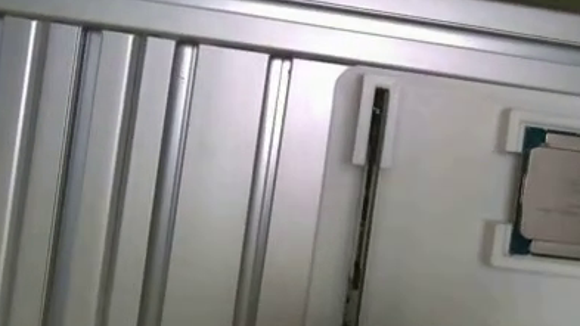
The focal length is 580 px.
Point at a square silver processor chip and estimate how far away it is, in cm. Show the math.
Position in the image: (573, 189)
Edge pixels: (567, 243), (578, 151)
Apparent size = sqrt((578 - 567)**2 + (243 - 151)**2) = 93 px
True size ~ 3.7 cm
Distance from the camera = focal length * true size / apparent size = 580 * 3.7 / 93 = 23.1 cm
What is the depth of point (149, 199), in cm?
24.1
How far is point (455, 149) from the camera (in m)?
0.241
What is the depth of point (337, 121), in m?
0.243
